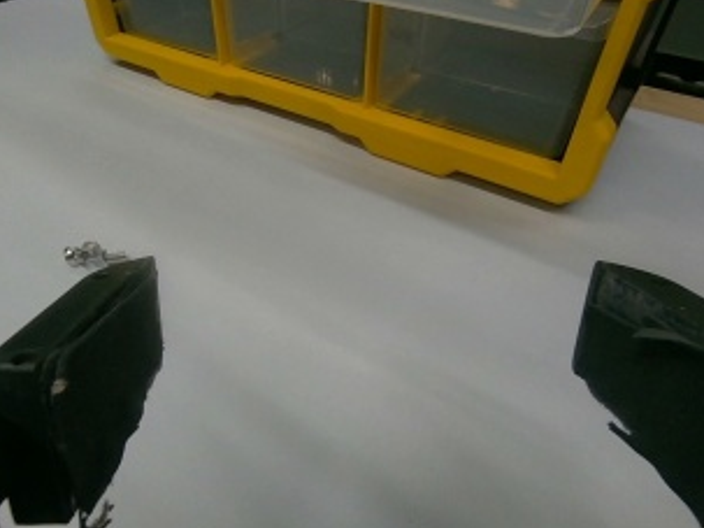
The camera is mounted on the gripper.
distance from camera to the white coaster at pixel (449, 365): not in this picture
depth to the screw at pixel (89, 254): 24.5 centimetres
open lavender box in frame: no
